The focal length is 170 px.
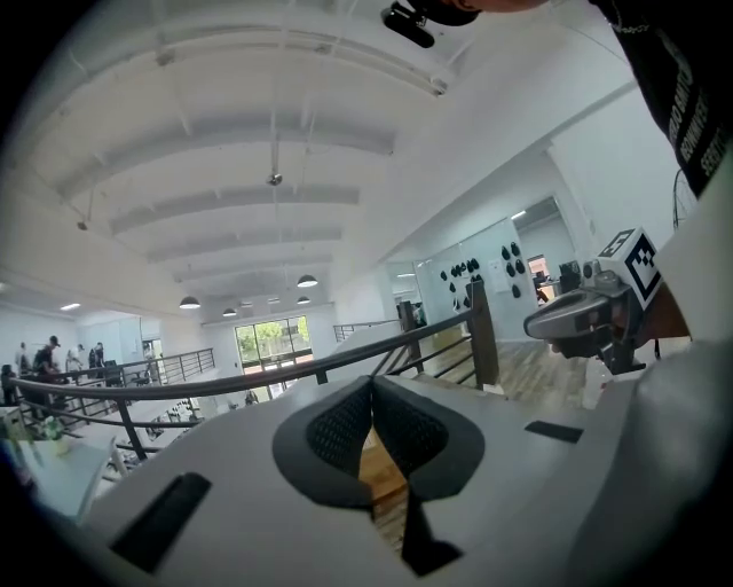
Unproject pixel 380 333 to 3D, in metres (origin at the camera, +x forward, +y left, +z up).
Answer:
(2.767, -0.212, -0.667)

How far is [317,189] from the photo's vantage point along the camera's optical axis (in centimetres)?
310.7

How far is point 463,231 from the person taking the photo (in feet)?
9.86

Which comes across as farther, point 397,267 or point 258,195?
point 397,267

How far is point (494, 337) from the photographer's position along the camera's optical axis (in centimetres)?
158.6

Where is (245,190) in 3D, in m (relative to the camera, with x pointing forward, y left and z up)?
(2.529, 2.248, 1.868)

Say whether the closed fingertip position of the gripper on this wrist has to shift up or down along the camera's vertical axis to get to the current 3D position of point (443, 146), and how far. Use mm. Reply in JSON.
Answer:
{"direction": "up", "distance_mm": 1710}

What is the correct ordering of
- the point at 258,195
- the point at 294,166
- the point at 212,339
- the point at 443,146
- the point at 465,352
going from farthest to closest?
the point at 212,339
the point at 465,352
the point at 258,195
the point at 294,166
the point at 443,146

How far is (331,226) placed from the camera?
15.041 ft

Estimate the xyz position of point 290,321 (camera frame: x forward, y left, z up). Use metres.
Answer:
(6.223, 2.950, -1.123)

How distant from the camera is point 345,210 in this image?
155.45 inches

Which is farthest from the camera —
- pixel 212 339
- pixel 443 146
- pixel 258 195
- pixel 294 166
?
pixel 212 339

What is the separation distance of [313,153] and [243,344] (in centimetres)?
654.9

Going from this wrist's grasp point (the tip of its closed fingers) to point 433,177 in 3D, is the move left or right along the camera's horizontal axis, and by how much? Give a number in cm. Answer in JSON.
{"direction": "right", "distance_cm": 79.2}

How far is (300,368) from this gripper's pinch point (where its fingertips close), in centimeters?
92.9

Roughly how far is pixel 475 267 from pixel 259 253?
224.54 inches

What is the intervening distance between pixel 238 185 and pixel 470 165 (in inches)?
137.17

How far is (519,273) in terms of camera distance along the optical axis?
257.8cm

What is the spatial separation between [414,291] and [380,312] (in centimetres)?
144.6

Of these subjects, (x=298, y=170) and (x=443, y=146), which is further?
(x=298, y=170)

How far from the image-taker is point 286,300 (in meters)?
6.12

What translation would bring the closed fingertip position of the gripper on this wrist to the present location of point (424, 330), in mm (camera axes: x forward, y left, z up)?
(1153, -422, -240)

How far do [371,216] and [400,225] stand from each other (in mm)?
923

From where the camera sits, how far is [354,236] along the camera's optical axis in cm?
409.1

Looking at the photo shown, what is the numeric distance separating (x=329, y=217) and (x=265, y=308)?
412.7 cm

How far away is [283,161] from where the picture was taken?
2184 mm

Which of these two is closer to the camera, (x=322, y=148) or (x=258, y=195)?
(x=322, y=148)
